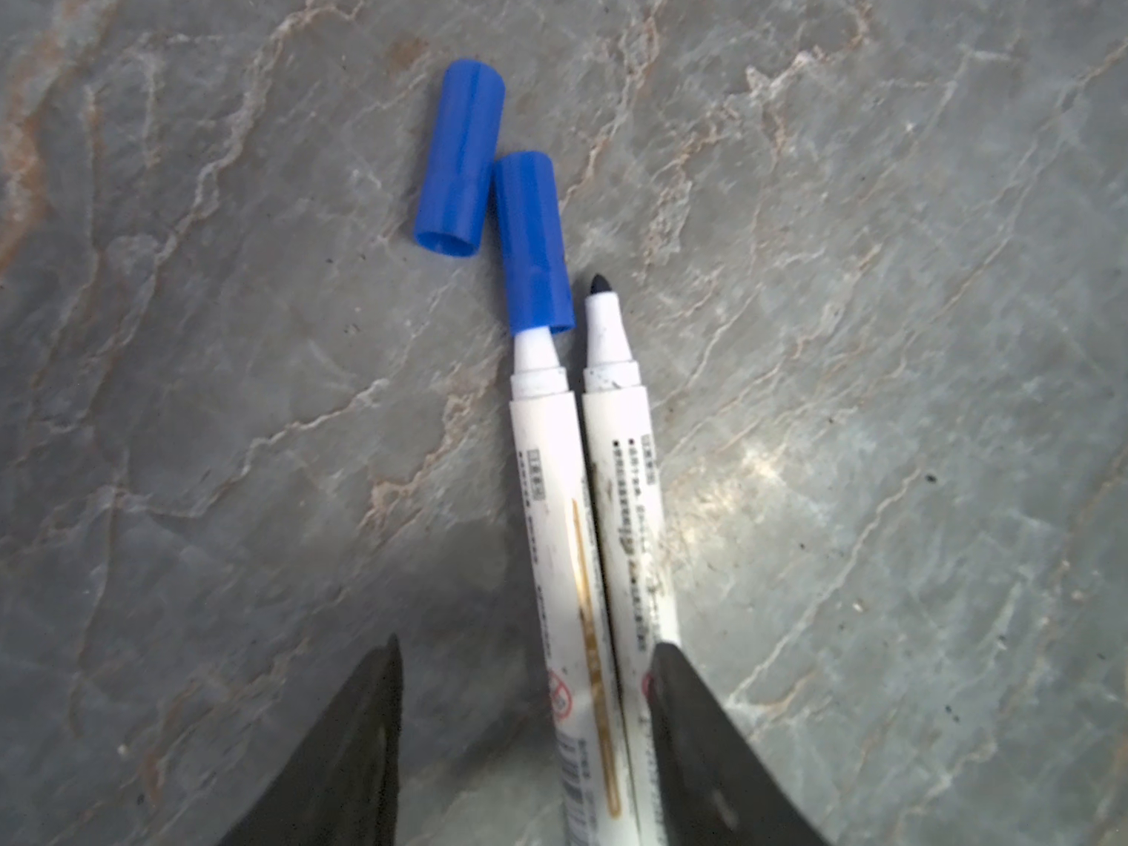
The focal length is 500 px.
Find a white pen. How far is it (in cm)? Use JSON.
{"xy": [615, 396], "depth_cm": 10.1}
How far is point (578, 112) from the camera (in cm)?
11.4
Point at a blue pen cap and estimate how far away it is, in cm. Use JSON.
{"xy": [472, 96], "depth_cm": 9.9}
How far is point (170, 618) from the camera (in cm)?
10.3
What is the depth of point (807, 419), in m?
0.119
